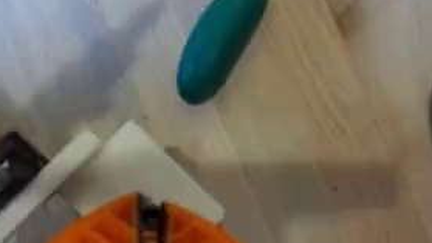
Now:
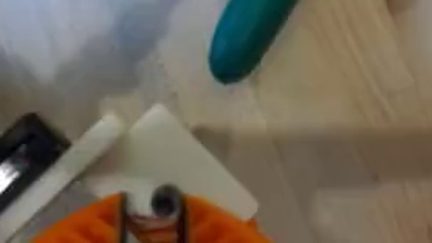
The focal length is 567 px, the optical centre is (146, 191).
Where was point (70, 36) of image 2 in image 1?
[45, 63]
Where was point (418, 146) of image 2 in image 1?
[373, 157]
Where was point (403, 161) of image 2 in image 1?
[360, 172]
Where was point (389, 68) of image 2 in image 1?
[343, 86]
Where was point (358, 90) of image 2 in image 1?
[316, 107]
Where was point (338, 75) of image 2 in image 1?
[296, 93]
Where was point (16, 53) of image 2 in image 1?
out of view
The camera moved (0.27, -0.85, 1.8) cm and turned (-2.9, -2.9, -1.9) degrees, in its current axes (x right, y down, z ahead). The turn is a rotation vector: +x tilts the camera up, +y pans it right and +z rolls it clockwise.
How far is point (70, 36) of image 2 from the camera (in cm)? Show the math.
Same point in image 1: (45, 63)
Lens distortion: small
Corrected for the turn = (45, 63) rotated by (2.9, 2.9, 1.9) degrees = (78, 31)
Shift in x = 78 − 70 = 8 px, too small to triangulate
Estimated depth ≈ 37.0 cm
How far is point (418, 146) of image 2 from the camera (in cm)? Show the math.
Same point in image 1: (373, 157)
Lens distortion: small
Corrected for the turn = (373, 157) rotated by (2.9, 2.9, 1.9) degrees = (410, 135)
Shift in y = 135 − 146 = -11 px
Pixels from centre = 135 − 191 = -56 px
Depth = (focal length × move down − pixels from centre × move ahead) / shift = (567 × (-0.85) − (-56) × 1.8) / (-11) = (-481.95 − (-100.8)) / (-11) = -381.15 / (-11) = 34.6 cm
